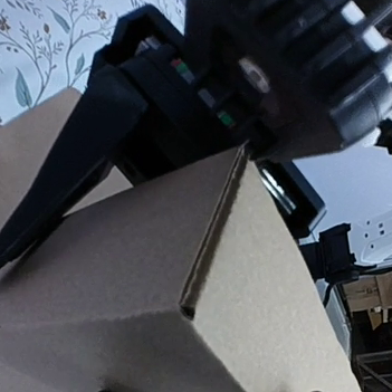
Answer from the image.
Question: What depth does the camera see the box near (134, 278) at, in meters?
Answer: approximately 0.079m

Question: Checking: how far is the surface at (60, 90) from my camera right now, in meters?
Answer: approximately 0.295m

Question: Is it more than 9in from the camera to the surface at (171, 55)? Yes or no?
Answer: no

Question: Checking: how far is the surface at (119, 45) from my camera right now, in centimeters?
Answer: approximately 12.5cm

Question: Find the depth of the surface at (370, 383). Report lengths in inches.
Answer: approximately 124.2in

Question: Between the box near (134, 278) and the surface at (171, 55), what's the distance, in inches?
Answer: approximately 3.0in

